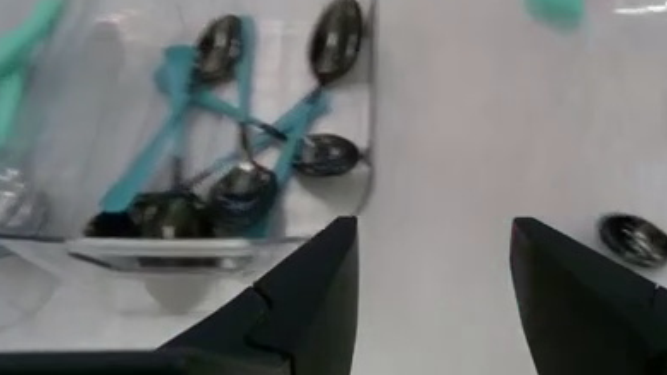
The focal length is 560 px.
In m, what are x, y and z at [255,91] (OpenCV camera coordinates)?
(-0.054, -0.067, 0.390)

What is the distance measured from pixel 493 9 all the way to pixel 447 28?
4.6 cm

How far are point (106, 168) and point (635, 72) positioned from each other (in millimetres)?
370

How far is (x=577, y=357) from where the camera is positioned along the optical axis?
7.6cm

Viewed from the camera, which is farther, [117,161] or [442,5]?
[442,5]

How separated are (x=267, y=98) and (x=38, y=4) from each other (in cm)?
22.2

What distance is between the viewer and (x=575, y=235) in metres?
0.315

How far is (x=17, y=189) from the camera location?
335 millimetres

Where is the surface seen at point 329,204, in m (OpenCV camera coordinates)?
(-0.002, 0.010, 0.335)

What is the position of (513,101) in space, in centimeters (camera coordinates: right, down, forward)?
(12.6, -5.9, 37.3)

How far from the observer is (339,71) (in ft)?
1.213

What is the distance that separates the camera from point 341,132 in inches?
14.36

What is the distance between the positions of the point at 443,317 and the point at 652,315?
0.780 feet

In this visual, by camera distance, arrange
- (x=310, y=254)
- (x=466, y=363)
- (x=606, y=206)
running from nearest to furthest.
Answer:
(x=310, y=254)
(x=466, y=363)
(x=606, y=206)

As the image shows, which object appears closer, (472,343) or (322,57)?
(472,343)

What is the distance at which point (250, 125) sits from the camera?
368 millimetres

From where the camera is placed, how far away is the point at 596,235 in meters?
0.314

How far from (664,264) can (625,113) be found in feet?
0.375

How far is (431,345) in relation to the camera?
28.8 cm

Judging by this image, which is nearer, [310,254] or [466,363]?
[310,254]

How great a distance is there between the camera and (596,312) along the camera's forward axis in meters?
0.070

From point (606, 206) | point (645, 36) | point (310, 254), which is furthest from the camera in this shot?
point (645, 36)

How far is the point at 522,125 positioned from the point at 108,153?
0.271 metres
